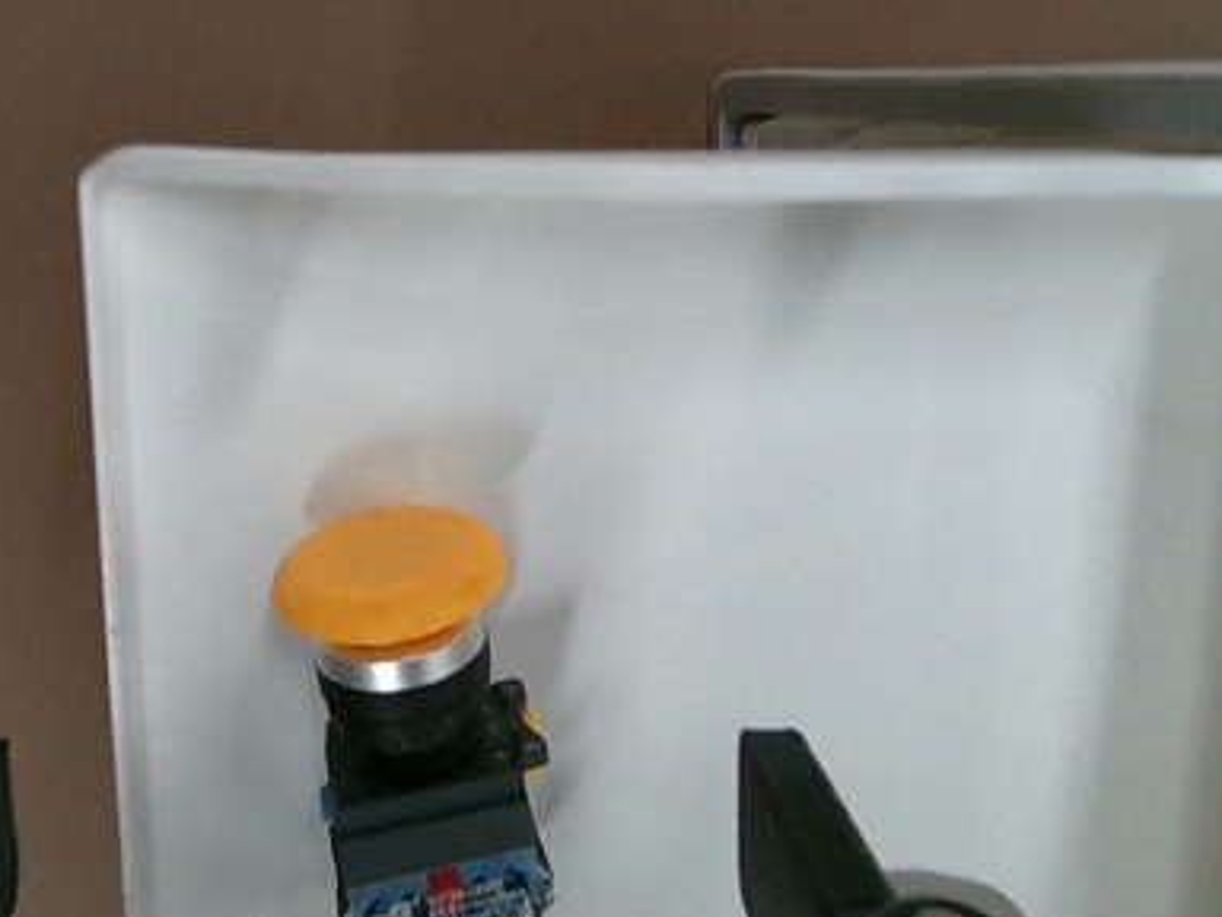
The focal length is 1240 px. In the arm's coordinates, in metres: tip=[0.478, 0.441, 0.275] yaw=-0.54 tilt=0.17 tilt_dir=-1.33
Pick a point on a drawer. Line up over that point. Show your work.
Drawer: at (832, 466)
Where the gripper would land: (361, 617)
Error right in the image ≈ 0.089 m
Error up in the image ≈ 0.013 m
Image right, in the arm's axes = (cos(yaw), sin(yaw)) = (cos(-0.54), sin(-0.54)) = (0.858, -0.514)
Image up, in the arm's axes = (-sin(yaw), cos(yaw)) = (0.514, 0.858)
Move = error right × image right + error up × image up = 0.089 × (0.858, -0.514) + 0.013 × (0.514, 0.858) = (0.083, -0.035) m
Goal = tip + move = (0.478, 0.441) + (0.083, -0.035) = (0.561, 0.406) m
Distance to move = √(0.083² + (-0.035)²) = 0.090 m
Lined up before moving (within 0.02 m)? 0.090 ≥ 0.02, so no
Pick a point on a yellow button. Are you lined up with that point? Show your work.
Yellow button: at (402, 737)
Where the gripper would land: (361, 617)
Error right in the image ≈ 0.006 m
Error up in the image ≈ -0.023 m
Image right, in the arm's axes = (cos(yaw), sin(yaw)) = (cos(-0.54), sin(-0.54)) = (0.858, -0.514)
Image up, in the arm's axes = (-sin(yaw), cos(yaw)) = (0.514, 0.858)
Move = error right × image right + error up × image up = 0.006 × (0.858, -0.514) + (-0.023) × (0.514, 0.858) = (-0.007, -0.023) m
Goal = tip + move = (0.478, 0.441) + (-0.007, -0.023) = (0.471, 0.418) m
Distance to move = √((-0.007)² + (-0.023)²) = 0.024 m
Lined up (within 0.02 m)? 0.024 ≥ 0.02, so no
